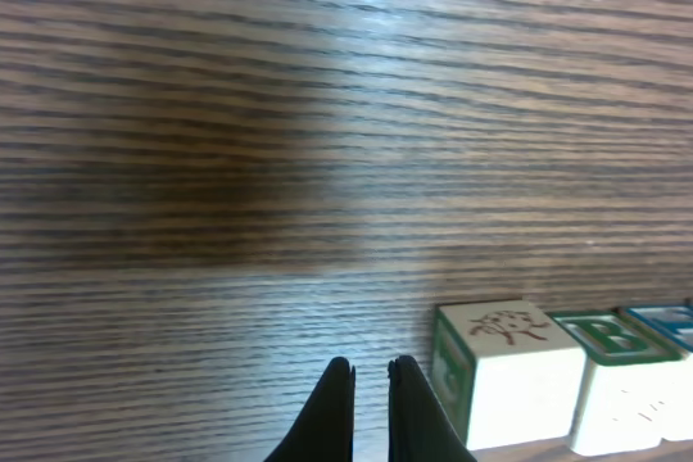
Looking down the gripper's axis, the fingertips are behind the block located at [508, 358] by 1.0 cm.
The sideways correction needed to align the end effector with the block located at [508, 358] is 3.7 cm to the right.
